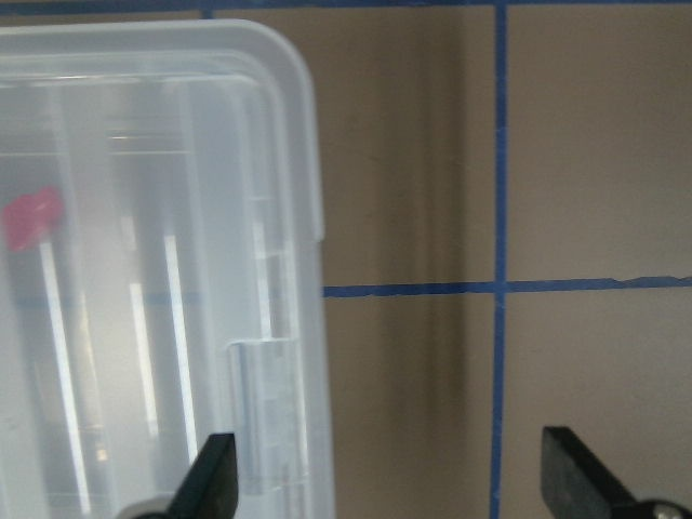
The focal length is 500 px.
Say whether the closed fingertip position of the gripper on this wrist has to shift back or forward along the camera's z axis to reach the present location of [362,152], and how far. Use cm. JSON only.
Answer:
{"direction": "forward", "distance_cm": 26.3}

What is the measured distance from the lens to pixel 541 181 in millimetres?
432

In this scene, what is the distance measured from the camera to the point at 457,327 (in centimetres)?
45.1

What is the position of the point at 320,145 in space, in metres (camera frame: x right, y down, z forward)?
(-0.023, -0.096, 0.421)

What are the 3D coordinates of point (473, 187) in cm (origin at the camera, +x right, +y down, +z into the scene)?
(10.7, -6.2, 43.1)

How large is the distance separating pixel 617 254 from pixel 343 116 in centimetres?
27.0

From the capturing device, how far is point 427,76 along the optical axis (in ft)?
1.358

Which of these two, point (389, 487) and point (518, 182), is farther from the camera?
point (389, 487)

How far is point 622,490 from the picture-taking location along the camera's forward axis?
0.365 feet

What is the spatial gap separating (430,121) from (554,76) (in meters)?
0.109

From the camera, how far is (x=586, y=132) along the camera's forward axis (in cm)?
42.7

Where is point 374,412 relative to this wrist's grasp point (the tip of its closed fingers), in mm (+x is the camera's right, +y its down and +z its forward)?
(12, 83, 301)

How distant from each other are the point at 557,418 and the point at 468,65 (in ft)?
1.076

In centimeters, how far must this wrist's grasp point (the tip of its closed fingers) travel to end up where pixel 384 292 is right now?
28.6

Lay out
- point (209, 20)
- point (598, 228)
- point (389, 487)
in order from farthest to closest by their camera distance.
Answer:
point (389, 487) > point (598, 228) > point (209, 20)

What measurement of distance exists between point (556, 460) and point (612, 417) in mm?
399

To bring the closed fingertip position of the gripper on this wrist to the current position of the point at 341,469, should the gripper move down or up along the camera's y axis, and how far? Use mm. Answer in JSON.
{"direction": "down", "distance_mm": 139}

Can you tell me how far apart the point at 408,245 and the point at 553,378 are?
18.4cm

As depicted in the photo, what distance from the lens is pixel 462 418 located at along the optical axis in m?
0.465

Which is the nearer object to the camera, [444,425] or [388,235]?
[388,235]

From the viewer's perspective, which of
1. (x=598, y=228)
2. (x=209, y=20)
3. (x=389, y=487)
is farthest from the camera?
(x=389, y=487)

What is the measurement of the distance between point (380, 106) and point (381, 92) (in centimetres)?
1.1

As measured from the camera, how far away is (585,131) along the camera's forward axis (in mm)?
427

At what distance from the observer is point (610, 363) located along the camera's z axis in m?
0.462

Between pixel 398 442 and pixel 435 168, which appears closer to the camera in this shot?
pixel 435 168

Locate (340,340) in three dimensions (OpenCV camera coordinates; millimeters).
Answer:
(-7, 72, 449)

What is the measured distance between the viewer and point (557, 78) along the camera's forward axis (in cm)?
41.8
